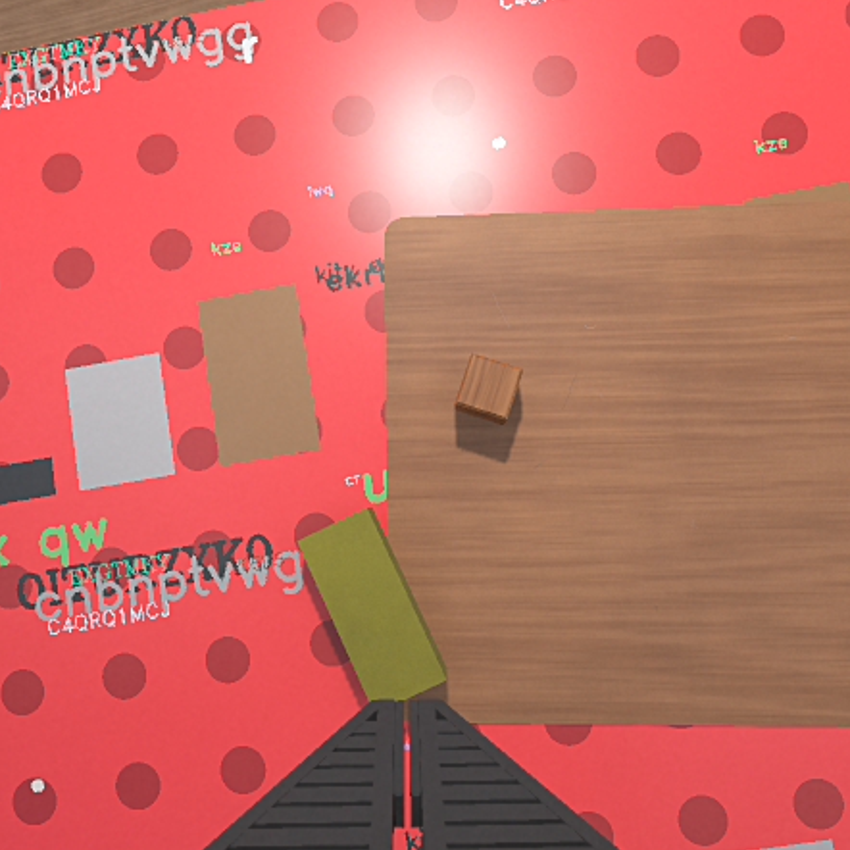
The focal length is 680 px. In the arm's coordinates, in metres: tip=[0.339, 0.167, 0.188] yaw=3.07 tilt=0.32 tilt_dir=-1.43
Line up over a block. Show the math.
Block: at (374, 608)
Spot straight below the gripper: (430, 591)
Offset right in the picture ≈ -0.024 m
Offset up in the picture ≈ -0.005 m
Picture right, in the arm's axes = (cos(yaw), sin(yaw)) = (cos(3.07), sin(3.07)) = (-0.997, 0.072)
Picture up, in the arm's axes = (-sin(yaw), cos(yaw)) = (-0.072, -0.997)
Move = offset right × picture right + offset up × picture up = -0.024 × (-0.997, 0.072) + (-0.005) × (-0.072, -0.997) = (0.024, 0.003) m
New position = tip + move = (0.339, 0.167) + (0.024, 0.003) = (0.363, 0.170) m
Length of the move = √(0.024² + 0.003²) = 0.024 m
Lined up already (within 0.02 m)? 0.024 ≥ 0.02, so no
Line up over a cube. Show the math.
Cube: at (487, 389)
Spot straight below the gripper: (430, 591)
Offset right in the picture ≈ 0.028 m
Offset up in the picture ≈ 0.090 m
Picture right, in the arm's axes = (cos(yaw), sin(yaw)) = (cos(3.07), sin(3.07)) = (-0.997, 0.072)
Picture up, in the arm's axes = (-sin(yaw), cos(yaw)) = (-0.072, -0.997)
Move = offset right × picture right + offset up × picture up = 0.028 × (-0.997, 0.072) + 0.090 × (-0.072, -0.997) = (-0.034, -0.088) m
New position = tip + move = (0.339, 0.167) + (-0.034, -0.088) = (0.305, 0.079) m
Length of the move = √((-0.034)² + (-0.088)²) = 0.094 m
Lined up already (within 0.02 m)? 0.094 ≥ 0.02, so no
